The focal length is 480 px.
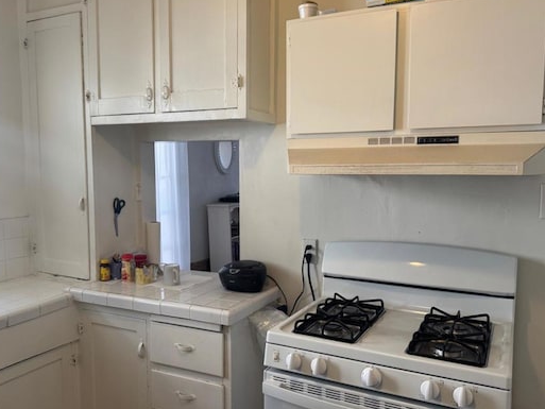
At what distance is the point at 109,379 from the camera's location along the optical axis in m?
2.20

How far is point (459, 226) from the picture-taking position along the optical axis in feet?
6.36

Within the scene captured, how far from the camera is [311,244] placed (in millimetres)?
2213

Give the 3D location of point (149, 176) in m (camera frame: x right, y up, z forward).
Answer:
(-0.70, 0.16, 2.72)

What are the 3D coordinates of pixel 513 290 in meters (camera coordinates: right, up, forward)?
(0.87, -0.31, 1.77)

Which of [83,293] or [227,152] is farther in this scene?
[227,152]

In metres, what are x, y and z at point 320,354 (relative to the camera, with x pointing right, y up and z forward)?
(0.15, -0.49, 1.56)

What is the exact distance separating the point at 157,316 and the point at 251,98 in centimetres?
101

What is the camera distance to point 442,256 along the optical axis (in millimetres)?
1905

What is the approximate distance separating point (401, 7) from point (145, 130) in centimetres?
149

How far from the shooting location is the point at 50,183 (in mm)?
2505

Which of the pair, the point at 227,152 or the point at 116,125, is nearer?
the point at 116,125

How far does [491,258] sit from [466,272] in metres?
0.10

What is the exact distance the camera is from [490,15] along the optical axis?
61.4 inches

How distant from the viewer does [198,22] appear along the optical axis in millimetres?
2054

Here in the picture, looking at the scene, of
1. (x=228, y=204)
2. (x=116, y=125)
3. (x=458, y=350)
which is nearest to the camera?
(x=458, y=350)

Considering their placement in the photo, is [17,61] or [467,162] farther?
[17,61]

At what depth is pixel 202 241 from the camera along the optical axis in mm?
3877

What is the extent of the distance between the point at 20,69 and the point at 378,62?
75.6 inches

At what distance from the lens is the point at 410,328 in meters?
1.73

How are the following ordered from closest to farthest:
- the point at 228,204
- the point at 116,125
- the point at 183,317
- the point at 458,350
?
1. the point at 458,350
2. the point at 183,317
3. the point at 116,125
4. the point at 228,204

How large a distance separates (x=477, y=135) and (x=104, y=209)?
5.83ft

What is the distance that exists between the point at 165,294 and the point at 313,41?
1234 millimetres
